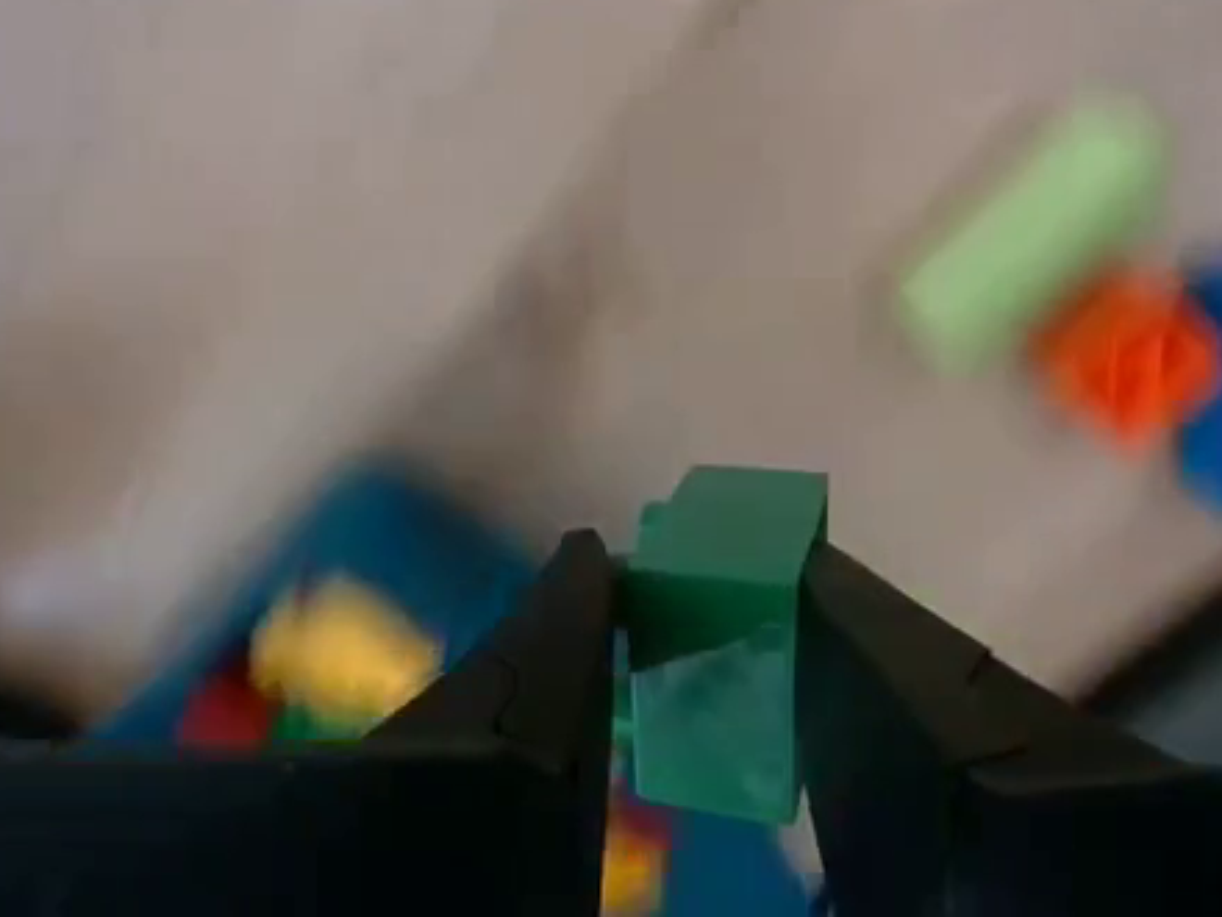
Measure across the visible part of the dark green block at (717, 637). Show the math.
Real span ≈ 4.3 cm
Endpoints: (700, 808), (734, 468)
Span in the image = √((734 - 700)² + (808 - 468)²) = 342 px
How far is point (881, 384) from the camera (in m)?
0.238
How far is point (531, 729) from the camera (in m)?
0.062
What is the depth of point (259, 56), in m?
0.197
